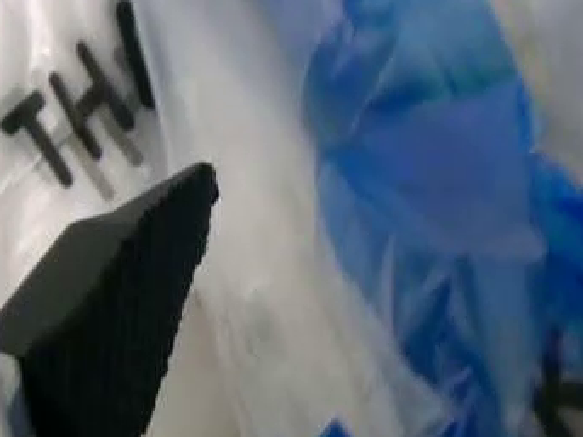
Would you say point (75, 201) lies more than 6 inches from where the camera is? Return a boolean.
true

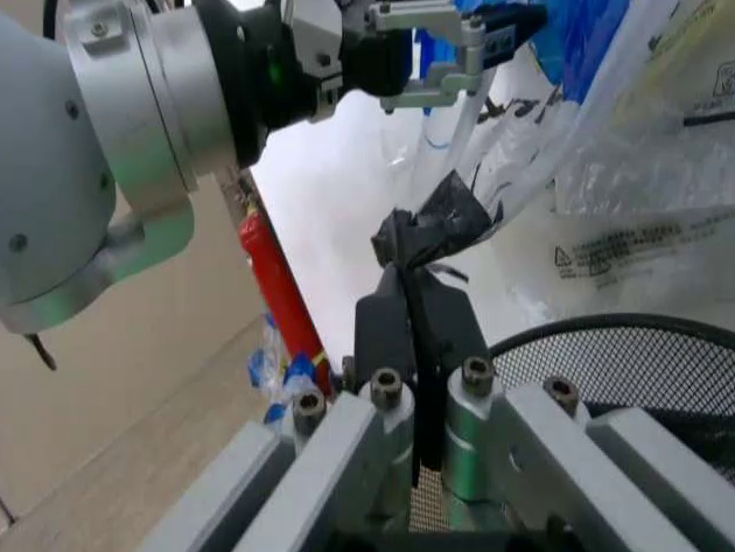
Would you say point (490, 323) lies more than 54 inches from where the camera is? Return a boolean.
false

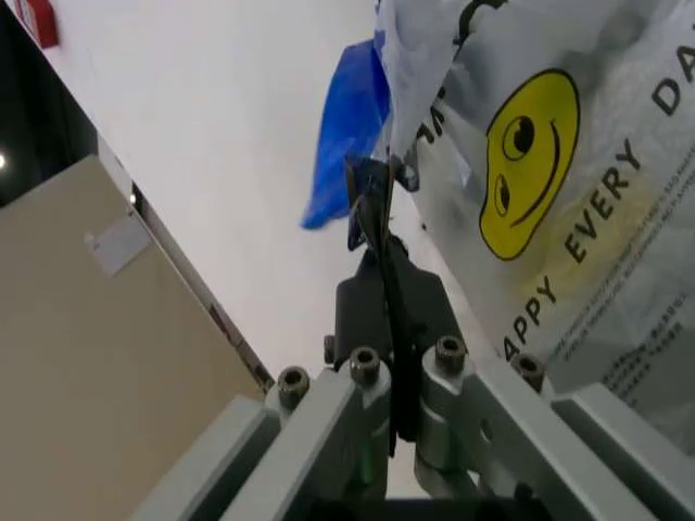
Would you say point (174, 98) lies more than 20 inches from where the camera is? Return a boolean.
true

